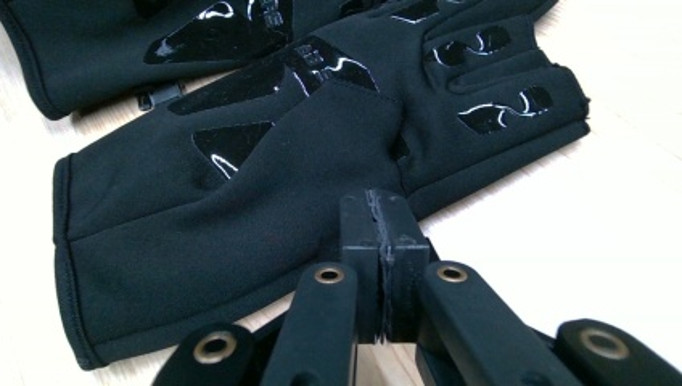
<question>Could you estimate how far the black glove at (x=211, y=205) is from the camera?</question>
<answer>119 millimetres</answer>
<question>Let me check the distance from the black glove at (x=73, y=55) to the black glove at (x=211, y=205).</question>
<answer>105 millimetres</answer>
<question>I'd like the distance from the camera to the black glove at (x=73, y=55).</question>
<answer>154 millimetres</answer>
